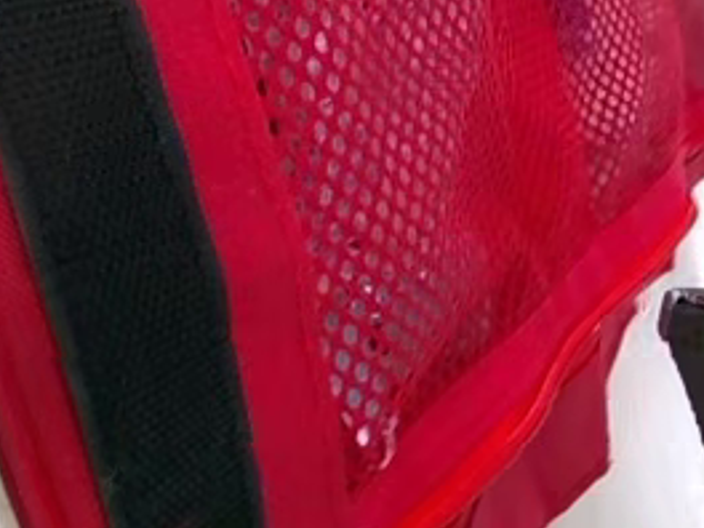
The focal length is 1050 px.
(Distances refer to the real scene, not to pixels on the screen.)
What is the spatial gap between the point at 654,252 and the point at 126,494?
180 mm

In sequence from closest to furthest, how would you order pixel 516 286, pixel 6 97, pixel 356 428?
pixel 6 97 → pixel 356 428 → pixel 516 286

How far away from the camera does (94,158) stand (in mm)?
108

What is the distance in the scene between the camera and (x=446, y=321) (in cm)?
16.8

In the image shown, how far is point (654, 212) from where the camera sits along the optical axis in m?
0.265

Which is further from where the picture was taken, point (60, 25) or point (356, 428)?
point (356, 428)

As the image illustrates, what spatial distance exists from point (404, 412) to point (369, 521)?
1.9 centimetres

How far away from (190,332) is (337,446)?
0.030 m

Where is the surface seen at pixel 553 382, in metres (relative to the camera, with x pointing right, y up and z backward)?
(0.036, -0.021, -0.195)

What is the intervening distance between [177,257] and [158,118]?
1.6 cm

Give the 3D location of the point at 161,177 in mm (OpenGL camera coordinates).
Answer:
(-21, 10, -115)

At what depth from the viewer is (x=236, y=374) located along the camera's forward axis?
0.122m

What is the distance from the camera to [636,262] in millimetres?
247

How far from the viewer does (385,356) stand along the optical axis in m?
0.150

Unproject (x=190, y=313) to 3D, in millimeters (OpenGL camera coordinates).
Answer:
(-18, -6, -117)

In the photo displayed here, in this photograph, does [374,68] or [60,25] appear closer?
[60,25]

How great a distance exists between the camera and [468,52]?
0.607ft

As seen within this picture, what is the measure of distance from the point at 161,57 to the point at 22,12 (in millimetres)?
18

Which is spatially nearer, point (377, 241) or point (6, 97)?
point (6, 97)

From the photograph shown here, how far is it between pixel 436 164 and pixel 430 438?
43mm

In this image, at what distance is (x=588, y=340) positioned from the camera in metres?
0.218

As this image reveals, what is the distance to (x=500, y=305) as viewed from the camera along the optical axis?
189 millimetres

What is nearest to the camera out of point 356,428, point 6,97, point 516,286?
point 6,97
